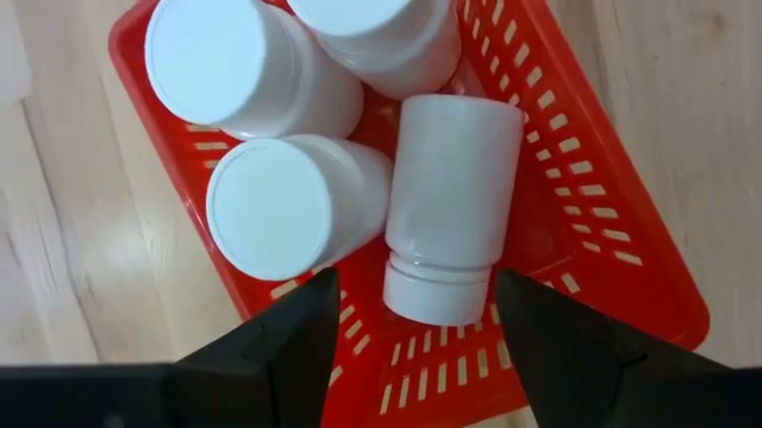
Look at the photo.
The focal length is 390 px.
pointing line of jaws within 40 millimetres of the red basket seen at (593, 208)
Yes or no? No.
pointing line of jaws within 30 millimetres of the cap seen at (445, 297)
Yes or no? Yes.
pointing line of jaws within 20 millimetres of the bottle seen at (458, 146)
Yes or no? No.
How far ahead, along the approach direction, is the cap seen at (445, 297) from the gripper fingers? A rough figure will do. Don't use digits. Nine millimetres.
